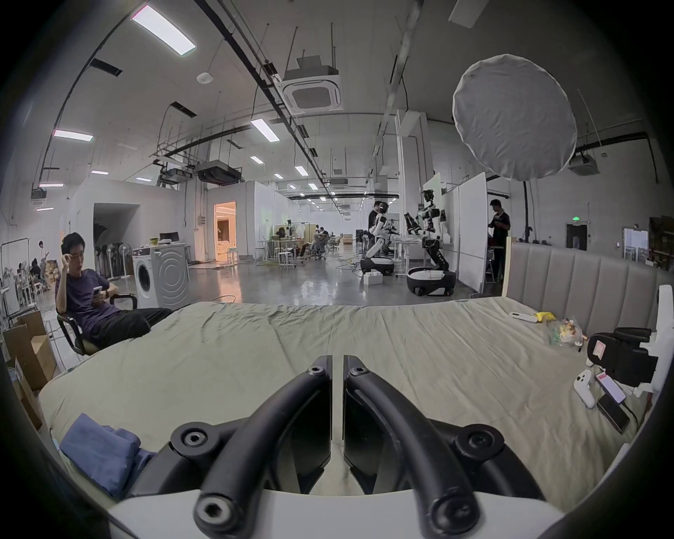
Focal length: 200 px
[INFO] closest between point (171, 288) and point (257, 125): point (171, 288)
[INFO] distance camera to point (272, 183) (feet): 24.4
[INFO] closest to lens, point (189, 216) or point (397, 291): point (397, 291)
[INFO] point (322, 202) distance from lens (feet): 23.8
[INFO] camera depth of point (242, 168) (feet): 21.4
[INFO] point (171, 288) to point (257, 125) dist (feet): 12.4
